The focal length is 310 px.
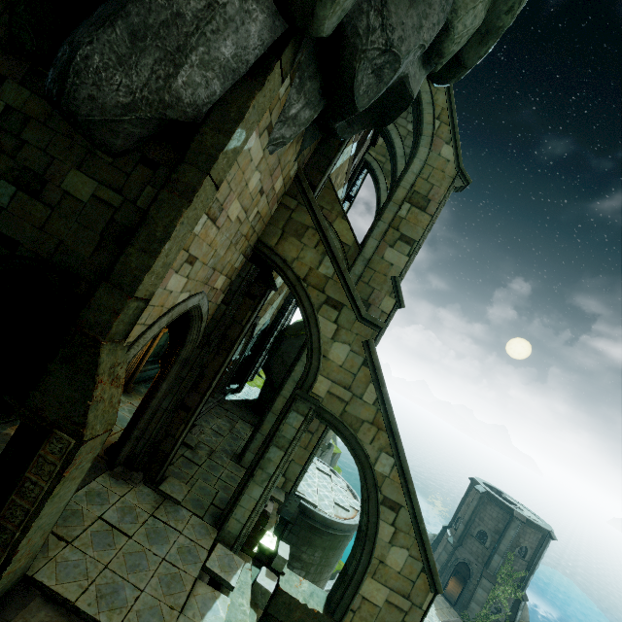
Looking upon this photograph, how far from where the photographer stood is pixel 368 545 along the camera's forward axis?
8.81 m

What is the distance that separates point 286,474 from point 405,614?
5.91m

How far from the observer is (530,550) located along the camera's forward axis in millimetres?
26547

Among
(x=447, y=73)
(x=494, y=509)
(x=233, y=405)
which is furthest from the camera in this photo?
(x=494, y=509)

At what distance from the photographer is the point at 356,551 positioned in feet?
29.3

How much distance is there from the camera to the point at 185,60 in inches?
186

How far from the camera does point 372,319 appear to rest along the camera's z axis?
29.6ft

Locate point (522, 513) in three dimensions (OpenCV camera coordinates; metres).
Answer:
(18.15, 17.40, 26.70)

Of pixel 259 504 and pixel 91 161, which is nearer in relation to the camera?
pixel 91 161

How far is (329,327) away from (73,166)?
6731mm

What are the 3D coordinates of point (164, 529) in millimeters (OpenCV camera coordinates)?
(-3750, 5593, 7973)

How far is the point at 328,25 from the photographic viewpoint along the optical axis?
5199mm

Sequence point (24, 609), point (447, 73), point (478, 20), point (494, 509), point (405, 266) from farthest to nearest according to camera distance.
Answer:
point (494, 509), point (405, 266), point (447, 73), point (478, 20), point (24, 609)

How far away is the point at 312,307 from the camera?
30.1ft

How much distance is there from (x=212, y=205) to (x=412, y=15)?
5632 millimetres

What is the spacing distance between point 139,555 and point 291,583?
456 centimetres

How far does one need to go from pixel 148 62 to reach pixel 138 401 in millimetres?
12451

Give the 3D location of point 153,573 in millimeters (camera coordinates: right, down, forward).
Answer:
(-3432, 5712, 6758)

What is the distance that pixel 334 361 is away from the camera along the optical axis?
29.9 ft

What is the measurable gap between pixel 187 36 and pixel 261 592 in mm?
12155

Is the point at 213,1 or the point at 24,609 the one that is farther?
the point at 24,609

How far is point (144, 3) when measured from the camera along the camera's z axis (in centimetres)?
450
